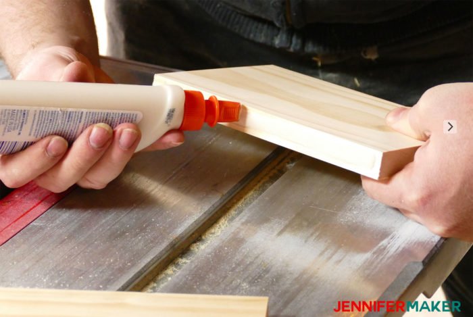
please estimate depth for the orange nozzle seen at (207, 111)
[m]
around 0.710 m

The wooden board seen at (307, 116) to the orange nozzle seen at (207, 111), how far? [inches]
around 3.1 in

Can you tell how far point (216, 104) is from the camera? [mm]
around 709 mm

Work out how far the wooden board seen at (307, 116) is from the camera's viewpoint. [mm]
around 706 mm

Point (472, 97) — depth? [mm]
around 655 mm

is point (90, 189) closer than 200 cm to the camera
yes

